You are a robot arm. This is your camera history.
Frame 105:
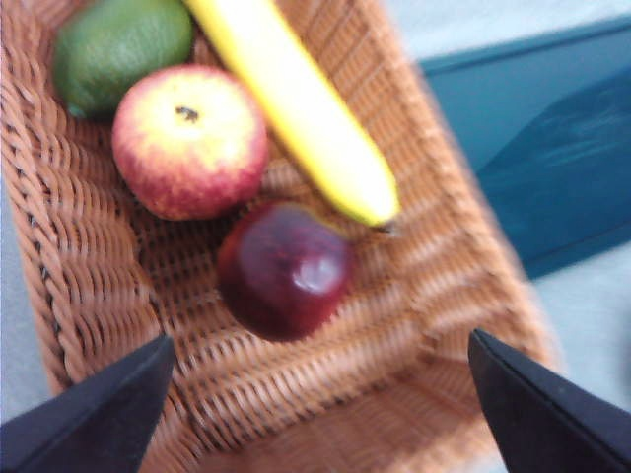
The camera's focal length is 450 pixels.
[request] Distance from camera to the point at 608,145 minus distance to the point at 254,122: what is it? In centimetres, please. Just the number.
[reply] 11.5
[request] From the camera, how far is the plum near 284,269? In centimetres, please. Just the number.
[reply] 18.4
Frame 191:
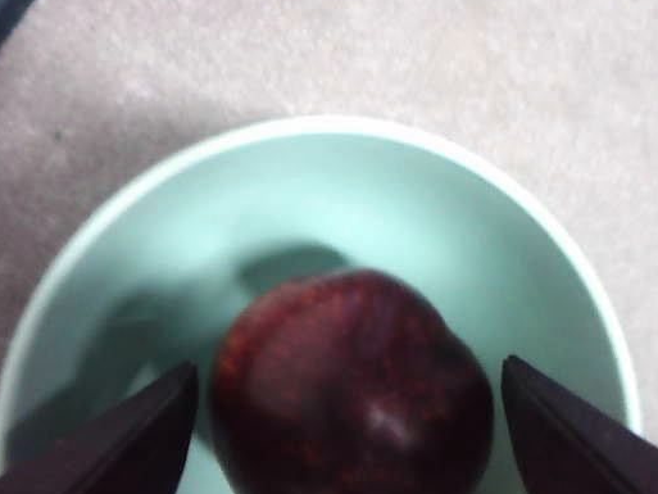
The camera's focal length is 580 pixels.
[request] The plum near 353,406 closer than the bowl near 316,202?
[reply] Yes.
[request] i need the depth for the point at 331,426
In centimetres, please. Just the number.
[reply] 10.4
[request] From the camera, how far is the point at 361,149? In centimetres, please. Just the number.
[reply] 12.7
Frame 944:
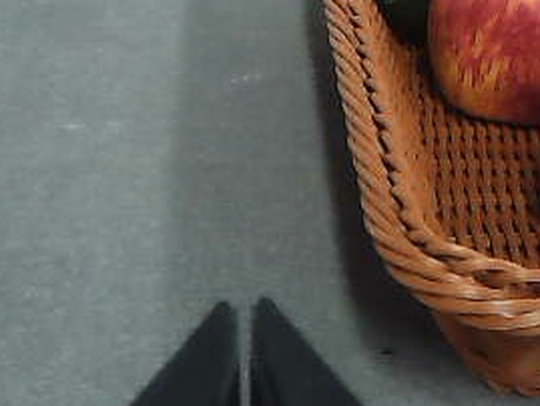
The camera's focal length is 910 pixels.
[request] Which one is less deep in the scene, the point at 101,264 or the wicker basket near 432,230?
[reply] wicker basket near 432,230
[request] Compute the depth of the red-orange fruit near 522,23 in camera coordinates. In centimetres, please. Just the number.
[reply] 31.8
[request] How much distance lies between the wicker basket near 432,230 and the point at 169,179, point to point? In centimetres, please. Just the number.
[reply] 13.6
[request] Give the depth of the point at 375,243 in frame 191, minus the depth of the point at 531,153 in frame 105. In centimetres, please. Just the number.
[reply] -14.0
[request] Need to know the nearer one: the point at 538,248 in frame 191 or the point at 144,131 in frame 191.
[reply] point at 538,248 in frame 191
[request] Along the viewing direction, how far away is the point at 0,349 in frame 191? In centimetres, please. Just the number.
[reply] 15.8
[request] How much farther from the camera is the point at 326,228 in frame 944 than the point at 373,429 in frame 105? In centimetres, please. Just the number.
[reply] 12.1
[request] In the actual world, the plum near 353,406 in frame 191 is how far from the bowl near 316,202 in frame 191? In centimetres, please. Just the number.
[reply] 6.3
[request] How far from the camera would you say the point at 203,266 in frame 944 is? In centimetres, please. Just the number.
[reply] 30.4
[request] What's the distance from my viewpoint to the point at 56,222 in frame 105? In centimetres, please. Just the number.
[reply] 18.9
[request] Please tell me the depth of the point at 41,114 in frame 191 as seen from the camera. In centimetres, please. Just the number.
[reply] 17.0
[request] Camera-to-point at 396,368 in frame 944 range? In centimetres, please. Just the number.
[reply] 27.4
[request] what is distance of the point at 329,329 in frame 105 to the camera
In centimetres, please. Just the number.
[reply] 24.0
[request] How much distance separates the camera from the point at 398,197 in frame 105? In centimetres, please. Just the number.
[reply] 24.3
